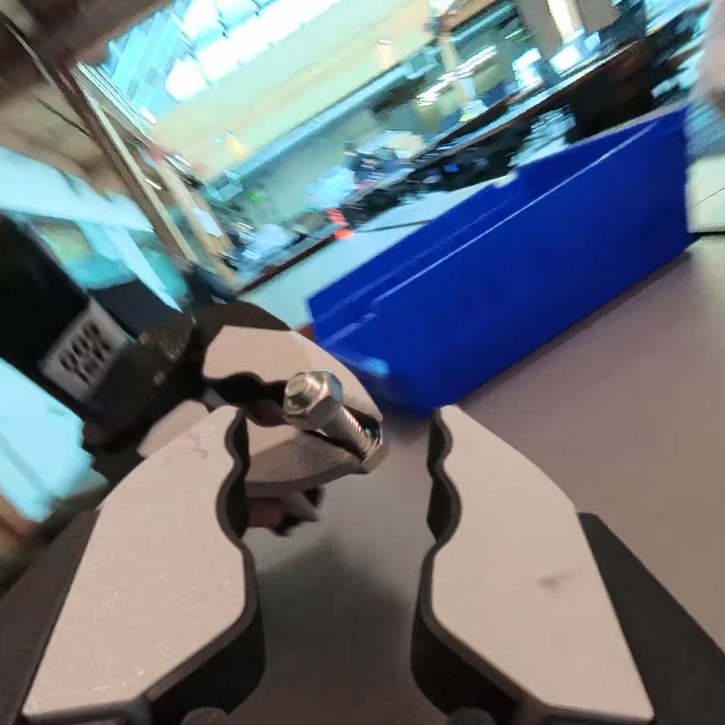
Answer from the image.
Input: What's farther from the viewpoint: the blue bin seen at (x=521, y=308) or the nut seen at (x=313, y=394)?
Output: The blue bin is farther.
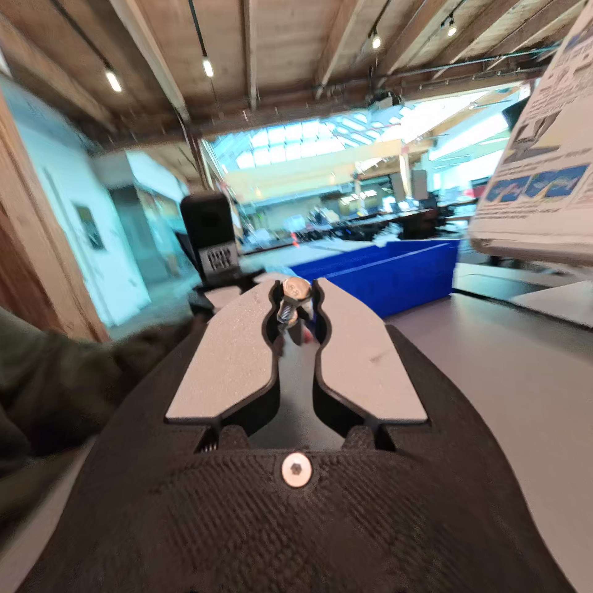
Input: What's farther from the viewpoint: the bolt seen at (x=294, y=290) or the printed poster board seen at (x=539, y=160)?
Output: The printed poster board is farther.
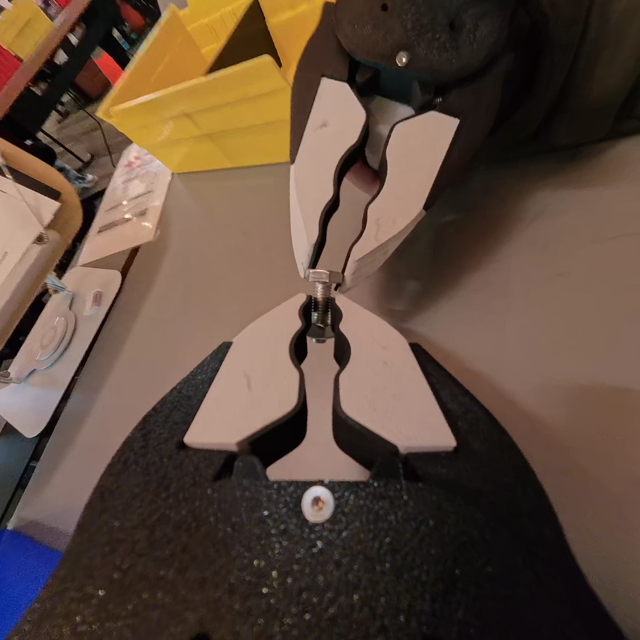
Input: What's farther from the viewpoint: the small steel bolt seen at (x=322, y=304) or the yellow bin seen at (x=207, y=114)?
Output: The yellow bin is farther.
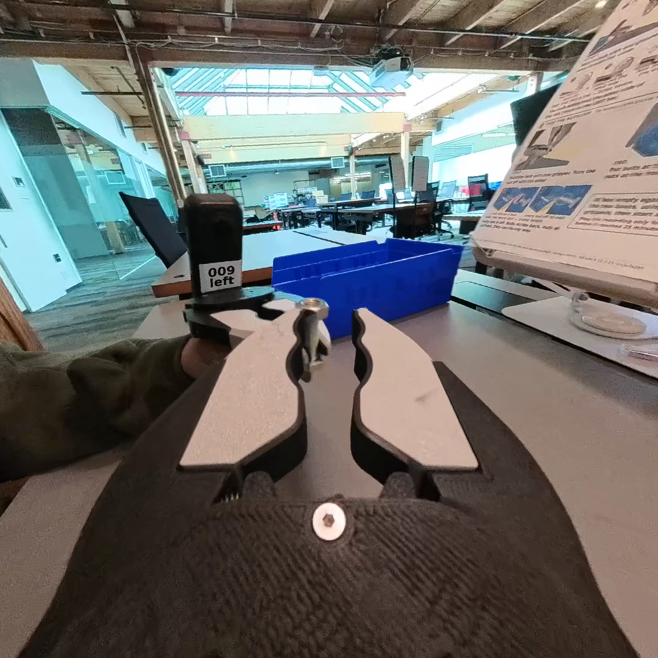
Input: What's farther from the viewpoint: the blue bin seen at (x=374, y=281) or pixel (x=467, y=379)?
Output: The blue bin seen at (x=374, y=281) is farther.
